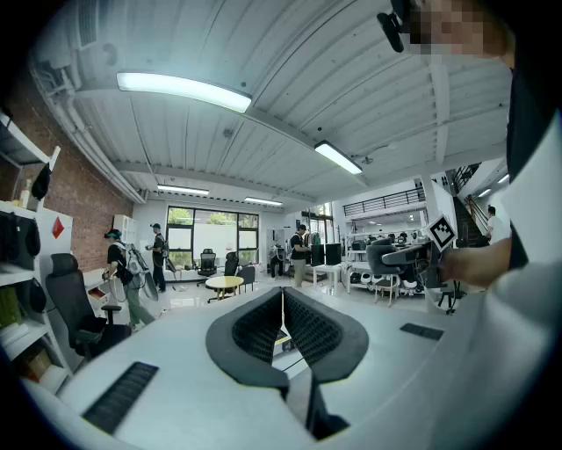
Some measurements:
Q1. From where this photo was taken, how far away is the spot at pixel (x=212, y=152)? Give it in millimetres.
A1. 2149 millimetres

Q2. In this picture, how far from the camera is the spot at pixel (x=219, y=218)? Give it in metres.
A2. 4.979 metres

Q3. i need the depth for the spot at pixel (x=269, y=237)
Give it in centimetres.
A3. 538.9 centimetres

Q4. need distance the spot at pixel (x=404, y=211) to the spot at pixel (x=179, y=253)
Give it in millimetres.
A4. 7192 millimetres

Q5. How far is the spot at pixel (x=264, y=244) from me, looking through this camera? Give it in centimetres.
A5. 532.7 centimetres

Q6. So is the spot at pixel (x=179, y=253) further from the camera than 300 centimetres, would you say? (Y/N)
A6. Y

